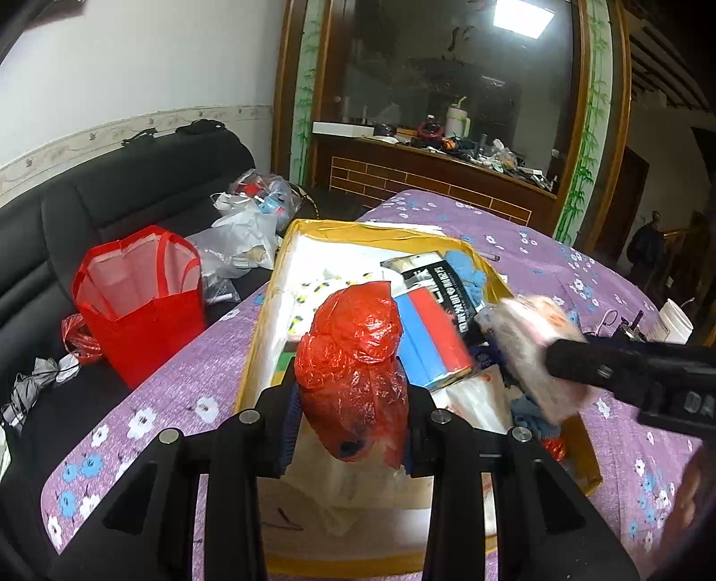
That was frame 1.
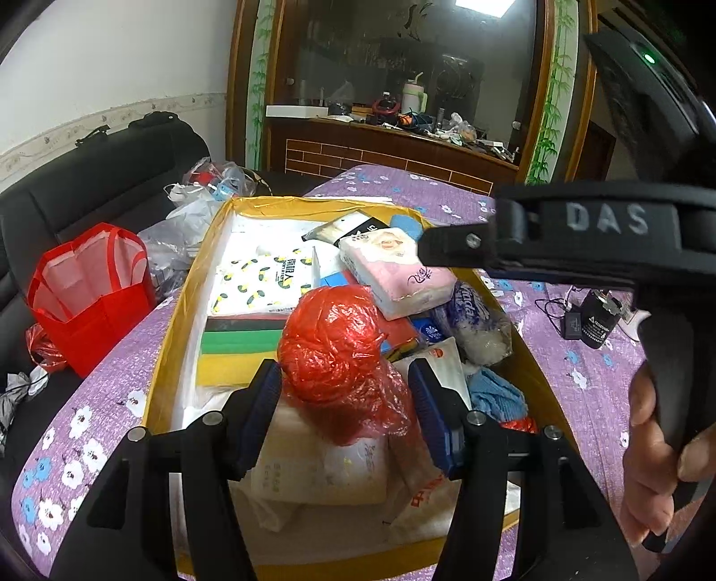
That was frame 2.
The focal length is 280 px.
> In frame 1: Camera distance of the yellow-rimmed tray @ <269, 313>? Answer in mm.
193 mm.
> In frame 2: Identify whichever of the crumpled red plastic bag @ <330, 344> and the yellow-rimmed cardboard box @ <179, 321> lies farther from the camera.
The yellow-rimmed cardboard box.
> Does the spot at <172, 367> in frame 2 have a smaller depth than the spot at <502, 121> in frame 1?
Yes.
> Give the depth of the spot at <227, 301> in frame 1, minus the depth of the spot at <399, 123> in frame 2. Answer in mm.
-301 mm.
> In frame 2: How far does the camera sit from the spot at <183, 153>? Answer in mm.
941 mm.
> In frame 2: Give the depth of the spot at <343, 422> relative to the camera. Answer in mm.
104 mm.
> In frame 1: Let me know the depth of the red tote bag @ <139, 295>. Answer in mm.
466 mm.
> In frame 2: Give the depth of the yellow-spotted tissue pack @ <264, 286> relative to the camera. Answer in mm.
174 mm.
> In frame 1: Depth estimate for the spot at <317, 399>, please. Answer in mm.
89 mm.
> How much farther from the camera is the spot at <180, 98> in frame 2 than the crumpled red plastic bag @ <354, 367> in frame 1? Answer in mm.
901 mm.
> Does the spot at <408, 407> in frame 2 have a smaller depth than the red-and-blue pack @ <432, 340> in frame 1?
Yes.
